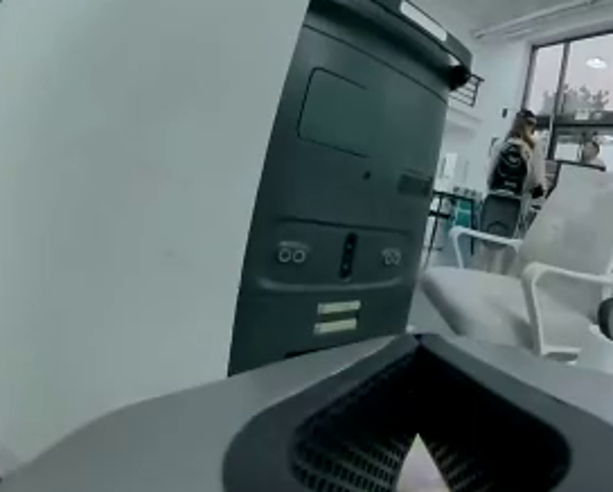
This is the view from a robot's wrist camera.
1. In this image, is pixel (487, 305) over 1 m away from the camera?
No.
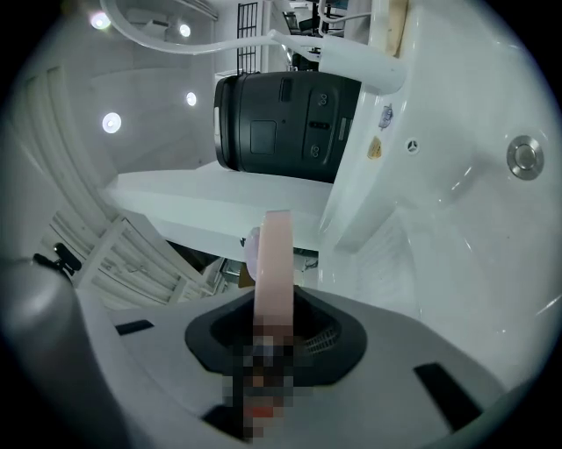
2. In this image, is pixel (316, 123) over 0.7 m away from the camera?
No.
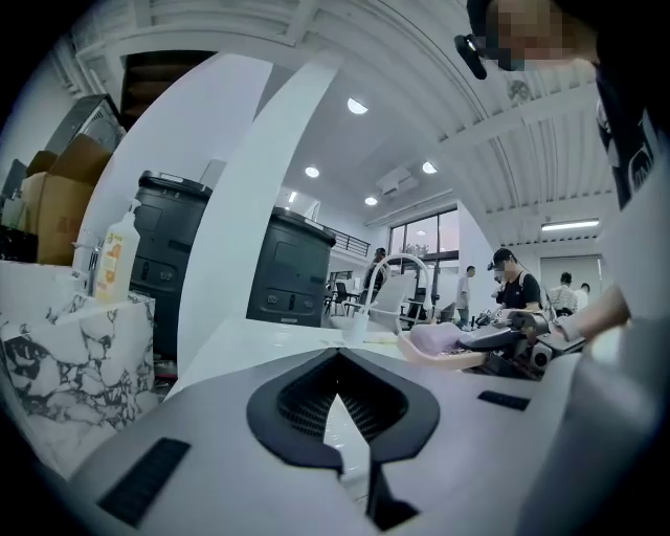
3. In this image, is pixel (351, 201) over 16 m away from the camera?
No.
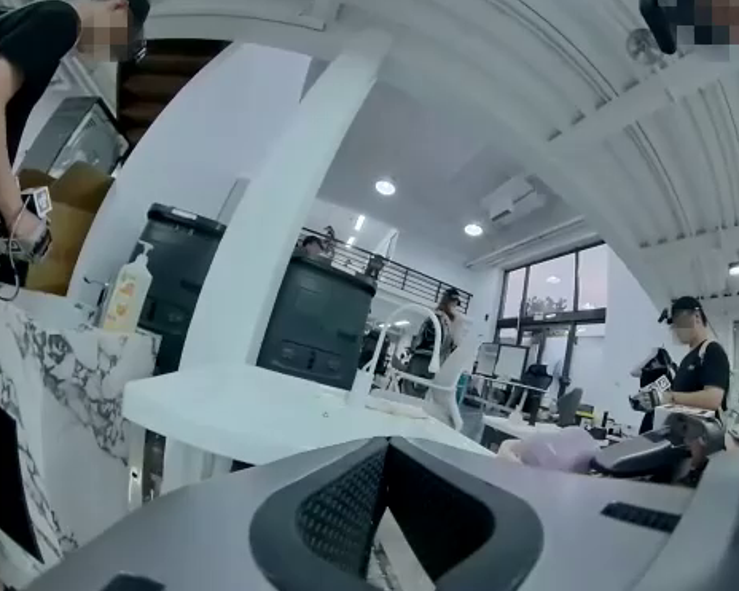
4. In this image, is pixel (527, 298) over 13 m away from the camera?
No.
